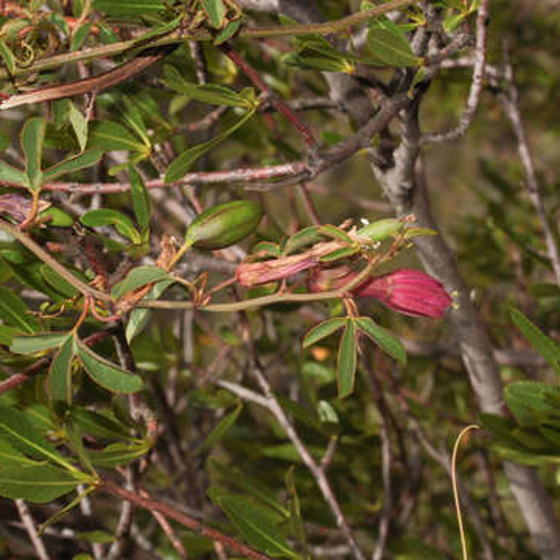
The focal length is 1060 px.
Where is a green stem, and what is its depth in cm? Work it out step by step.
Position in the image: (262, 299)
Edges: (137, 305), (371, 271)
Apparent span = sqrt((371 - 137)**2 + (305 - 271)**2) = 236 px
Real span ~ 5.6 cm
Distance = focal length * real span / apparent span = 1060 * 5.6 / 236 = 25.2 cm
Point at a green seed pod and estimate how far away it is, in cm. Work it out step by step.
Position in the image: (223, 224)
Edges: (185, 241), (260, 209)
Apparent span = sqrt((260 - 185)**2 + (241 - 209)**2) = 82 px
Real span ~ 2.1 cm
Distance = focal length * real span / apparent span = 1060 * 2.1 / 82 = 27.1 cm
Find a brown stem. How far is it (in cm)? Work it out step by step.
Position in the image: (84, 83)
Edges: (0, 108), (165, 55)
Apparent span = sqrt((165 - 0)**2 + (108 - 55)**2) = 173 px
Real span ~ 4.4 cm
Distance = focal length * real span / apparent span = 1060 * 4.4 / 173 = 27.0 cm
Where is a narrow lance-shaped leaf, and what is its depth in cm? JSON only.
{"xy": [33, 483], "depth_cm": 27.7}
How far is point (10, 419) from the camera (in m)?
0.28
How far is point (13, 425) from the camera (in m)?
0.28
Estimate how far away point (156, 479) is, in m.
0.45
